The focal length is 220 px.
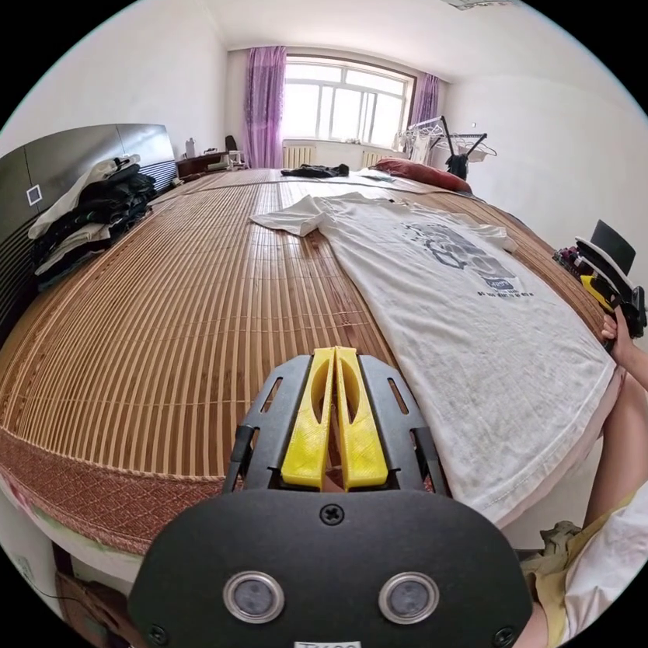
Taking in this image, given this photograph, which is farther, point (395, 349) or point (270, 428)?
point (395, 349)

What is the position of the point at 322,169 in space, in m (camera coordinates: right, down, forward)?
(-0.013, -0.975, 1.215)

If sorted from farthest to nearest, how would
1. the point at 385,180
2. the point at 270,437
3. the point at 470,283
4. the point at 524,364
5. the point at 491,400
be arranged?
the point at 385,180, the point at 470,283, the point at 524,364, the point at 491,400, the point at 270,437

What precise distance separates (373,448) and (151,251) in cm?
55.2

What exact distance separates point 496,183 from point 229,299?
12.381 ft

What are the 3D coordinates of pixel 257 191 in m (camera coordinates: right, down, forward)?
(-0.263, -0.530, 0.777)

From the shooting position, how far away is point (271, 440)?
0.069 m

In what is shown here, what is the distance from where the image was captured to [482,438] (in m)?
0.151

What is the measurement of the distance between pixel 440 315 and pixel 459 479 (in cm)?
20.7

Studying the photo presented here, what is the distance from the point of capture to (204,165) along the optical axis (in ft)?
5.216

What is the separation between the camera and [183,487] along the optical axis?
0.109 metres

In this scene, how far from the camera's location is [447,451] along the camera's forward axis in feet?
0.472

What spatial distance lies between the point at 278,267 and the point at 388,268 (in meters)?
0.178

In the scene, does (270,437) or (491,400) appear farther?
(491,400)

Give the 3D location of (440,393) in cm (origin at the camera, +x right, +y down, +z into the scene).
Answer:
(11.1, 6.4, 18.6)

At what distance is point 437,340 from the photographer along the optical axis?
0.239 metres

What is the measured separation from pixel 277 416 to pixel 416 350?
0.187m

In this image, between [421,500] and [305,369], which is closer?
[421,500]

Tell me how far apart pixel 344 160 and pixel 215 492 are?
170.17 inches

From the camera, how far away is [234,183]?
0.926 meters

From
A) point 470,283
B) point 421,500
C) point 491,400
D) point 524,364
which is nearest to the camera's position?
point 421,500

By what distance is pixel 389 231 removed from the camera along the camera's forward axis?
0.507m

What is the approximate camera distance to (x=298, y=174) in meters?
1.134
